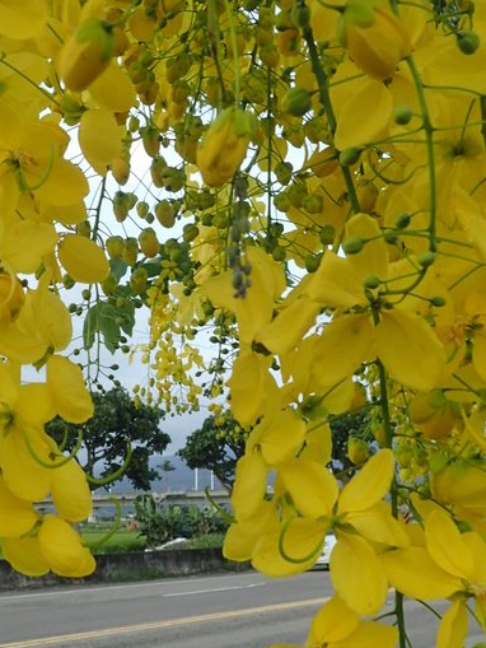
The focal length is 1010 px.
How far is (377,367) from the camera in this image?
2.17 feet

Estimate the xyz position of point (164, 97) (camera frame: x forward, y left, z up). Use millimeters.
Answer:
(1114, 86, 246)

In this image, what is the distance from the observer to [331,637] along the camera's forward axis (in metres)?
0.57

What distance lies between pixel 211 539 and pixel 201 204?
18706mm

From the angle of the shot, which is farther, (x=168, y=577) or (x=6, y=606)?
(x=168, y=577)

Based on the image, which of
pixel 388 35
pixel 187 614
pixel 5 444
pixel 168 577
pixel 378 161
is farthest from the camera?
pixel 168 577

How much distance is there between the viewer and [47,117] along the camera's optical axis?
2.31ft

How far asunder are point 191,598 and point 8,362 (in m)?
12.6

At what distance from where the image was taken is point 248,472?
597mm

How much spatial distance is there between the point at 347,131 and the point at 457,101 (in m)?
0.08

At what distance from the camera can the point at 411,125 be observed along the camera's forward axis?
622mm

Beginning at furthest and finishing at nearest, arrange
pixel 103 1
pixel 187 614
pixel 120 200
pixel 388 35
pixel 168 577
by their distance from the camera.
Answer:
pixel 168 577 > pixel 187 614 > pixel 120 200 > pixel 103 1 > pixel 388 35

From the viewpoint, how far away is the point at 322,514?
570 millimetres

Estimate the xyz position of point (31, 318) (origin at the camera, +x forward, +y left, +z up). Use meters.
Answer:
(0.63, 0.13, 0.00)

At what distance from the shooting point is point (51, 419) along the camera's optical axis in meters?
0.62

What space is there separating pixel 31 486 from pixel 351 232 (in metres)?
0.24

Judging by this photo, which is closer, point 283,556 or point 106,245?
point 283,556

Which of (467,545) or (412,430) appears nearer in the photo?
(467,545)

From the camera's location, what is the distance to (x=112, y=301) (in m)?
1.30

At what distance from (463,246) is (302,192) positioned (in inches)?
11.8

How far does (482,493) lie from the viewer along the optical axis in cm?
61

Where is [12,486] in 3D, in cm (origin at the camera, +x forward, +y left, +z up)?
(60, 14, -10)

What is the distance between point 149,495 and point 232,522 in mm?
658
